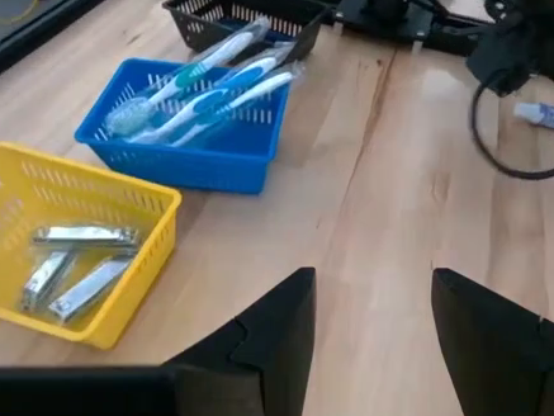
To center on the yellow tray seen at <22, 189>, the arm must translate left.
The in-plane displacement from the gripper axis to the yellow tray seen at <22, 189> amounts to 259 mm to the left and 32 mm down.
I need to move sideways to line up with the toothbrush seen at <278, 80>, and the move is 66 mm to the left.
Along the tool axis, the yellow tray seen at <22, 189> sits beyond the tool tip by 208 mm.
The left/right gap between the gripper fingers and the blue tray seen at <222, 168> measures 105 mm to the left.
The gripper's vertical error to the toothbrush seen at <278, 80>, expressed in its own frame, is 46 mm up.
